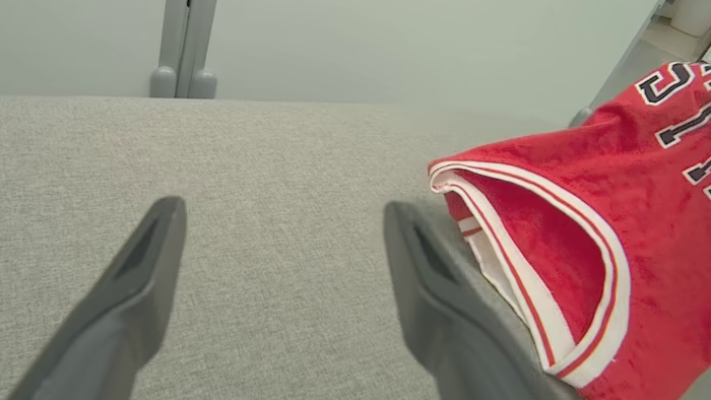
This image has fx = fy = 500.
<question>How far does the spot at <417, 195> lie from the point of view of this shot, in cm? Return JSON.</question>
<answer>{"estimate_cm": 40.2}</answer>
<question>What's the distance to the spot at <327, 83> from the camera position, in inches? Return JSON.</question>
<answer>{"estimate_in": 35.4}</answer>
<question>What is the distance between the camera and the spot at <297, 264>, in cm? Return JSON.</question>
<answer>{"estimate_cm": 29.1}</answer>
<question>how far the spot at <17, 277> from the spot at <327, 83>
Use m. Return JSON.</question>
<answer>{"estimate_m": 0.739}</answer>
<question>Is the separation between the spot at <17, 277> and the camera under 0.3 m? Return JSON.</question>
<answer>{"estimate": true}</answer>
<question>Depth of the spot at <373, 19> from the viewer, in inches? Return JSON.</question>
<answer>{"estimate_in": 33.9}</answer>
